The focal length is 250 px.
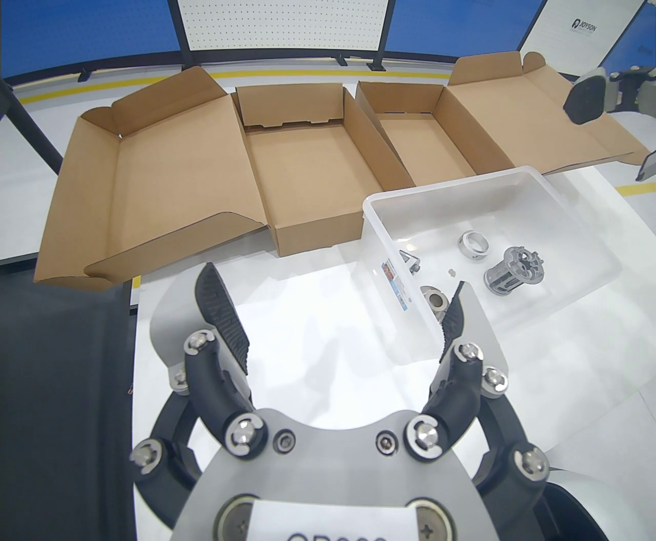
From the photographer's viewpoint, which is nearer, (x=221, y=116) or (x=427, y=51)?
(x=221, y=116)

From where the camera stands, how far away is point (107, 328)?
292 millimetres

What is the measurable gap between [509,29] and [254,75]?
6.367ft

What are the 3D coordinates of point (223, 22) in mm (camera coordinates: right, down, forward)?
(-581, -1443, 1309)

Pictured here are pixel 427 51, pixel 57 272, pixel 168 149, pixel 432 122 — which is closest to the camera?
pixel 57 272

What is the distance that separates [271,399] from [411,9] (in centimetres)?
233.4

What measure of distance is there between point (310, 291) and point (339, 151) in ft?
0.95

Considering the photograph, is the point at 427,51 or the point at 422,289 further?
the point at 427,51

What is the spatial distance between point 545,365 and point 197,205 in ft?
1.66

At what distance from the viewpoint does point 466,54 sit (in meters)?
1.78

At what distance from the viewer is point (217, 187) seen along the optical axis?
325 millimetres

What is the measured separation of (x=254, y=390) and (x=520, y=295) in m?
0.39

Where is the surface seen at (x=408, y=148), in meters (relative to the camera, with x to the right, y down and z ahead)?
(0.173, -0.254, 0.493)

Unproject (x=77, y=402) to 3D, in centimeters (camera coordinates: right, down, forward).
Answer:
(-26.9, 14.1, 24.6)

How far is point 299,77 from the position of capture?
1.49 metres

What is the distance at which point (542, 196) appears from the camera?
0.35 m

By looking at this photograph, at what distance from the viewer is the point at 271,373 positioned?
0.900 ft

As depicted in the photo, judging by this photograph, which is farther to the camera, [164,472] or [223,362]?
[223,362]

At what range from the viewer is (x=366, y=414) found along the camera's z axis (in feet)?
0.86

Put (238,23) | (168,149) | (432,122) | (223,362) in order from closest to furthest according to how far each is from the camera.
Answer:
(223,362)
(168,149)
(432,122)
(238,23)

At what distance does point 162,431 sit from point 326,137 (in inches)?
20.19

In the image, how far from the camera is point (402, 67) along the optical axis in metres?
1.74

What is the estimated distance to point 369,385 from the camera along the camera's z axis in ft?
0.91
